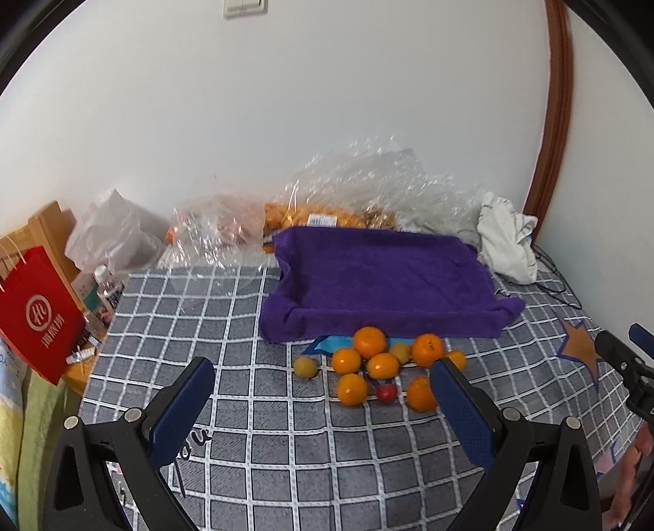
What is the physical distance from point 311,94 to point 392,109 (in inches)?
6.86

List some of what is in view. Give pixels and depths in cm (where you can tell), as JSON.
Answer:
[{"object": "purple towel-lined tray", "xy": [381, 279], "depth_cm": 40.7}, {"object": "grey checked cloth", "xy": [251, 397], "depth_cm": 24.3}, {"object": "red paper bag", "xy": [37, 321]}]

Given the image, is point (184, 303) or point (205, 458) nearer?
point (205, 458)

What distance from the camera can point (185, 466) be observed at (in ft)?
0.55

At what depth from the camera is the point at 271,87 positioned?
1.410 feet

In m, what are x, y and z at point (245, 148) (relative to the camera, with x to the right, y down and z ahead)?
(-0.175, -0.257, 0.503)

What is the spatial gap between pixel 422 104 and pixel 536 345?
52.5cm

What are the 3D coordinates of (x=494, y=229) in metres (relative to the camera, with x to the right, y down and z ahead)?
(0.352, -0.082, 0.460)

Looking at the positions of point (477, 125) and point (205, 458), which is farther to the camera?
point (477, 125)

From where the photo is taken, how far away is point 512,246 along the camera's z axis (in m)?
0.41

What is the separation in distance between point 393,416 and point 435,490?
0.10 metres

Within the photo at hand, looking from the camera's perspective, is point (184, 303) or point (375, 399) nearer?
point (375, 399)

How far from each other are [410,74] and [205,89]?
434 millimetres

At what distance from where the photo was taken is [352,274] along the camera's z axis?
0.41 metres

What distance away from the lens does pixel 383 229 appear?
1.540 ft

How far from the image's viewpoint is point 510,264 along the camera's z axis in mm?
406

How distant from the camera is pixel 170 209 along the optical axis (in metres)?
0.56

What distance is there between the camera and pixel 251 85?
0.42 meters
